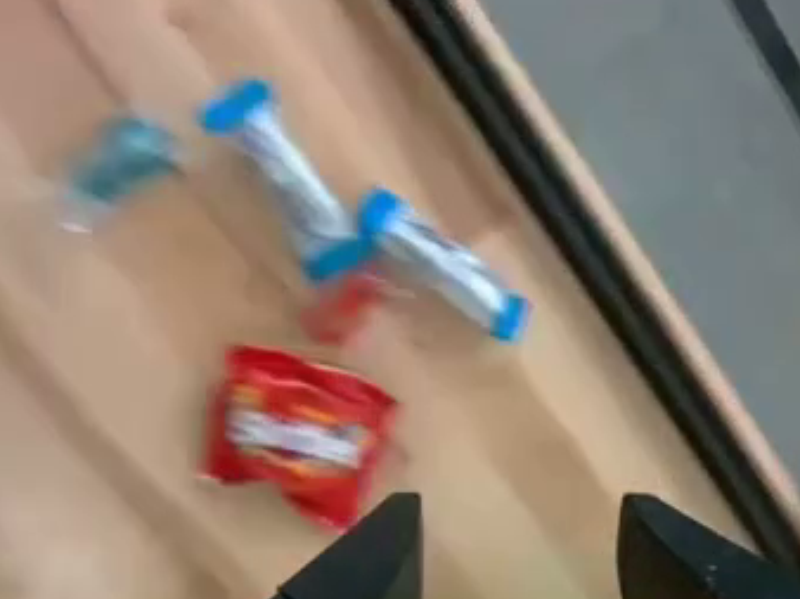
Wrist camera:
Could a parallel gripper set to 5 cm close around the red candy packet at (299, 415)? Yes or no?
No
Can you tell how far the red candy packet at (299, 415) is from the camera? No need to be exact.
Maybe 34 cm.
